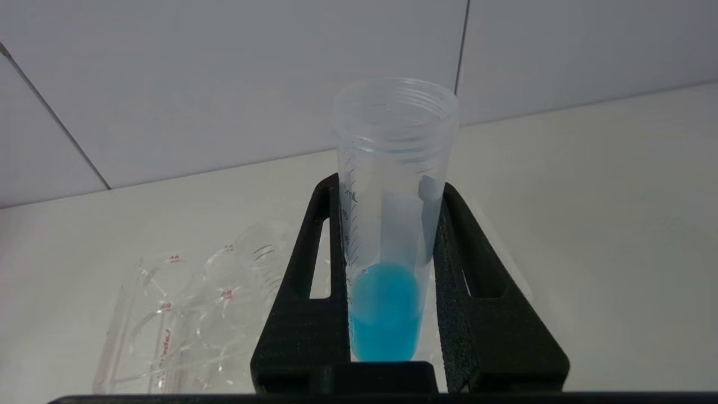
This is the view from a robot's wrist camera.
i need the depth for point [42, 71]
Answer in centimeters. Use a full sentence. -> Looking through the camera, point [42, 71] is about 30.4 cm away.
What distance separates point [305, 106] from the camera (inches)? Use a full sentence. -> The distance from the camera to point [305, 106] is 14.9 in.
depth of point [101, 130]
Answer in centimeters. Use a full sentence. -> In this image, the depth of point [101, 130] is roughly 35.0 cm.
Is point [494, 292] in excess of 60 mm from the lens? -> yes
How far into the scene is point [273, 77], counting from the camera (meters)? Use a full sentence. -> Point [273, 77] sits 0.349 m from the camera.
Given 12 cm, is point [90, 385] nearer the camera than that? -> no
